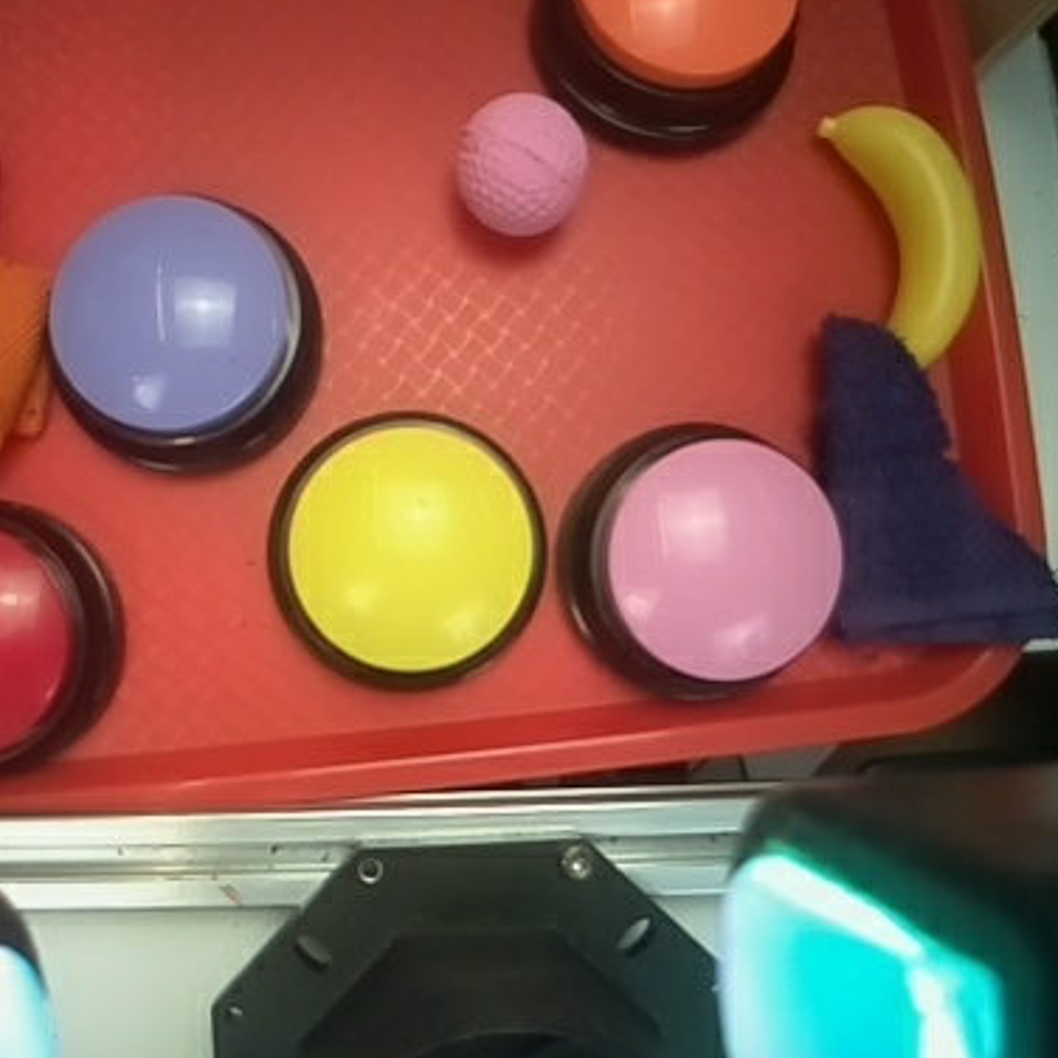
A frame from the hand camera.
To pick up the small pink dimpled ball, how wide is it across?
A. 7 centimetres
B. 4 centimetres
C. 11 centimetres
B
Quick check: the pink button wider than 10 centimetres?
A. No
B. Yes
A
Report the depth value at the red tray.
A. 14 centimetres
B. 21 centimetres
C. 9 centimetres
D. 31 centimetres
D
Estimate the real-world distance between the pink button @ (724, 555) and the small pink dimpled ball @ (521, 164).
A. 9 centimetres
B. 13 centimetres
B
